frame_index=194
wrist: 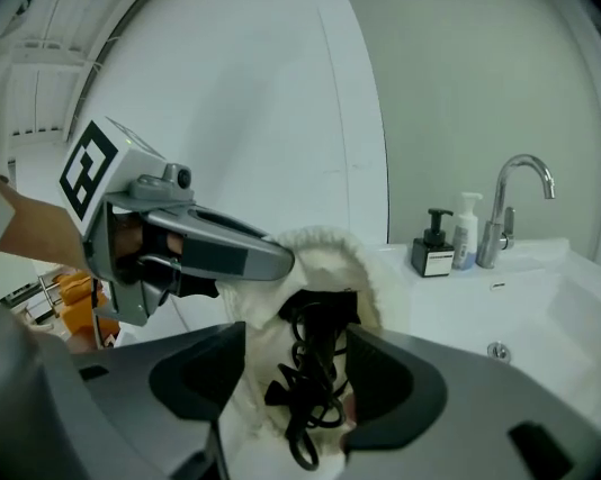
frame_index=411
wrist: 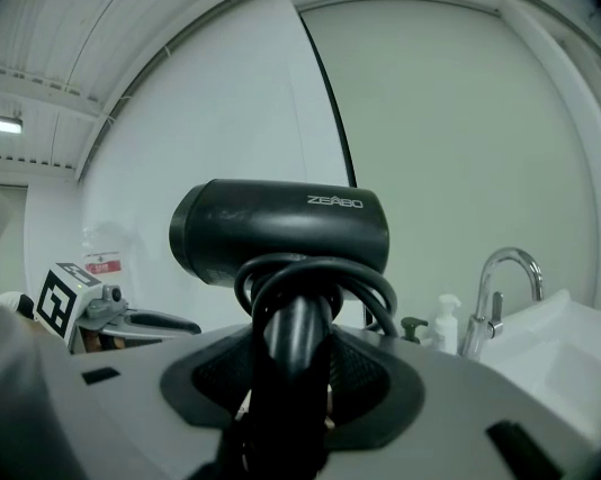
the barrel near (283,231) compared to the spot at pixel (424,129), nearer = the barrel near (283,231)
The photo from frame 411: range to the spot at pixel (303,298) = 9.1 cm
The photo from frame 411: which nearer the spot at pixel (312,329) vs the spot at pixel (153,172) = the spot at pixel (312,329)
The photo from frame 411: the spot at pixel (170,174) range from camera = 58.8 cm
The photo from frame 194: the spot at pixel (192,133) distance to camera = 48.2 cm
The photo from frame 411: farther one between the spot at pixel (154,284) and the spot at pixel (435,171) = the spot at pixel (154,284)
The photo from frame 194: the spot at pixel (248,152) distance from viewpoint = 44.8 cm
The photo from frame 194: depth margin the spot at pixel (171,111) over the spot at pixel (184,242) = 39.0 cm
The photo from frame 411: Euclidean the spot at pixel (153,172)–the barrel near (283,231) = 95.7 cm
